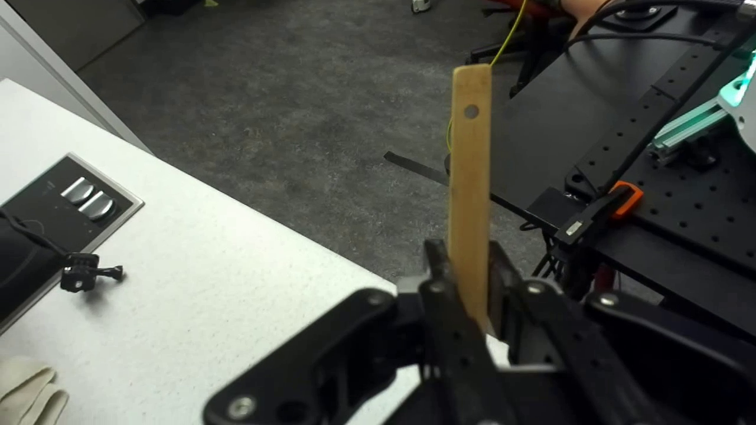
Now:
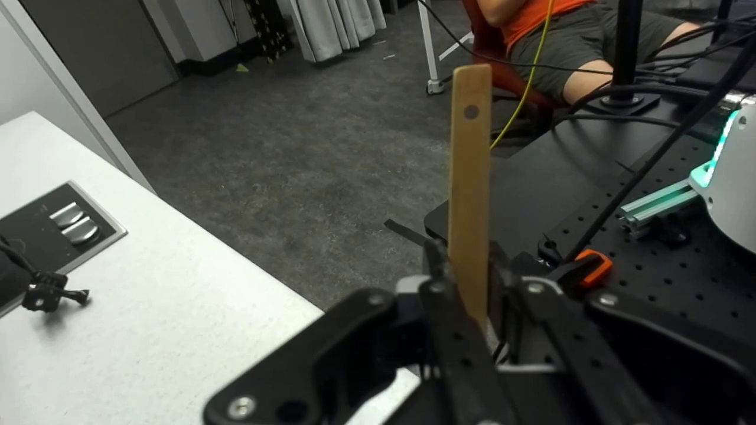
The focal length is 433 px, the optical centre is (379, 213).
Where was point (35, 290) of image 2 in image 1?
[72, 273]
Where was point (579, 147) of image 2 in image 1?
[596, 70]
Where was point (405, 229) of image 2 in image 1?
[405, 160]
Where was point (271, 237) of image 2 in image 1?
[272, 181]
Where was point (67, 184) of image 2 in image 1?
[68, 157]
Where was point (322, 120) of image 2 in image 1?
[305, 53]
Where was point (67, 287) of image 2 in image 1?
[100, 265]
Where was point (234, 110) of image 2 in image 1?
[210, 50]
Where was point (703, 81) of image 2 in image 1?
out of view
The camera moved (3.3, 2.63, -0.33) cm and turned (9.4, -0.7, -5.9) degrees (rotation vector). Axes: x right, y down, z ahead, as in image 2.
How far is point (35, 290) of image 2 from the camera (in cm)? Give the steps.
In image 1: (72, 273)
Lens distortion: small
With the camera's turn undone = (72, 273) rotated by (-9.4, 0.7, 5.9) degrees = (62, 314)
Shift in x = 62 - 35 = 27 px
Pixels from centre = 62 - 379 = -317 px
Depth = (focal length * move right - pixels from centre * move ahead) / shift = (433 * 3.3 - (-317) * (-0.33)) / 27 = (1428.9 - 104.61) / 27 = 1324.29 / 27 = 49.0 cm
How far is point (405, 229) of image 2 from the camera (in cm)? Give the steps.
In image 1: (405, 160)
Lens distortion: small
With the camera's turn undone = (405, 160) rotated by (-9.4, 0.7, 5.9) degrees = (412, 234)
Shift in x = 412 - 405 = 7 px, too small to triangulate
Depth by eye: about 188.3 cm
